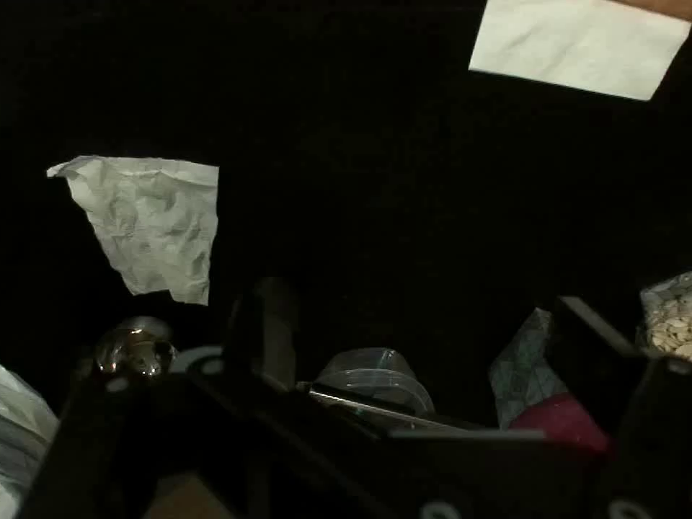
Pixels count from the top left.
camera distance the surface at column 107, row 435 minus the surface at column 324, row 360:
-605 mm
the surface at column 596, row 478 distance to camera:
78 mm
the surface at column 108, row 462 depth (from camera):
84 mm
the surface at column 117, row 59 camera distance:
497 mm
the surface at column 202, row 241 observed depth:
601 mm
